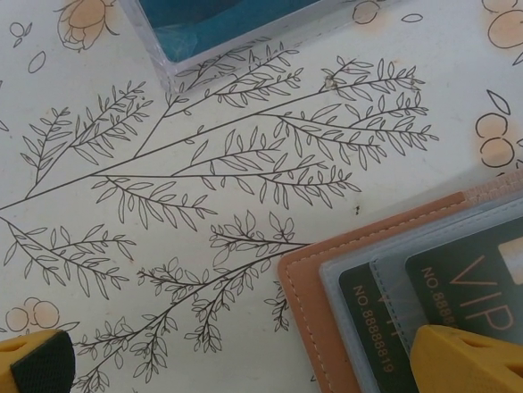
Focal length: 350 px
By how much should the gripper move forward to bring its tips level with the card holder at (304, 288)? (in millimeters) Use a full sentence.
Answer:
The forward offset of the card holder at (304, 288) from the gripper's fingertips along the gripper's axis is 17 millimeters.
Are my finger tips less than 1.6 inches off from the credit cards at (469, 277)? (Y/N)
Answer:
N
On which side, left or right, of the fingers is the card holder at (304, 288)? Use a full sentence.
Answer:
The card holder at (304, 288) is positioned to the gripper's right.
